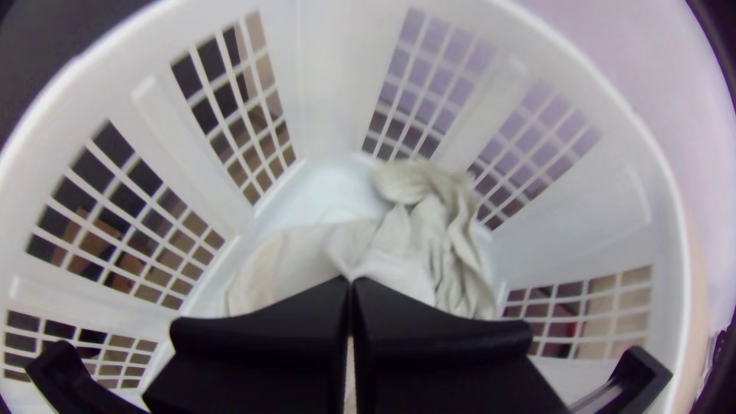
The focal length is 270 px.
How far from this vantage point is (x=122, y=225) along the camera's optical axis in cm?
13.4

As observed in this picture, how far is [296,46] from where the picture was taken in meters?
0.192

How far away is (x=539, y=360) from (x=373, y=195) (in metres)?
0.261

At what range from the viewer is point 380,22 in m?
0.182

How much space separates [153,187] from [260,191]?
129 millimetres

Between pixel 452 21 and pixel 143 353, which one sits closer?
pixel 452 21

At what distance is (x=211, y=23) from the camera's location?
12.2 cm

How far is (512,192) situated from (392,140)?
144 millimetres

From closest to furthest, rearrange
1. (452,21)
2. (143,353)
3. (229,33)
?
(229,33) < (452,21) < (143,353)

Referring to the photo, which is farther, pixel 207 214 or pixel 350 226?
pixel 350 226

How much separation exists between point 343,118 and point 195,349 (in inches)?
10.72

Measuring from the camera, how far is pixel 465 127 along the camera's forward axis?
22.6 centimetres

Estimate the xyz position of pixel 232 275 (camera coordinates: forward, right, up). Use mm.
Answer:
(264, -128, -70)

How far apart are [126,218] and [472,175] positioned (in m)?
0.314

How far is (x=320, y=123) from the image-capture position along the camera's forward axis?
0.278m

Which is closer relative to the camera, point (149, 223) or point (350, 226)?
point (149, 223)

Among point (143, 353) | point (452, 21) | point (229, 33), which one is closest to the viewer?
point (229, 33)

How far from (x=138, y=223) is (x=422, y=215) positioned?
267 mm

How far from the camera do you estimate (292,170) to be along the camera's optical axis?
0.300 meters

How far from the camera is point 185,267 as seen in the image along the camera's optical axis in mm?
218

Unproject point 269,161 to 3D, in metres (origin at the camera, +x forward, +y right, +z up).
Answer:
(0.260, -0.082, 0.052)

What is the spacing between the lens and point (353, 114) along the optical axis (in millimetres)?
274

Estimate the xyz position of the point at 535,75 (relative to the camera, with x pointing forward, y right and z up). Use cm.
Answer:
(14.9, 14.7, 10.8)
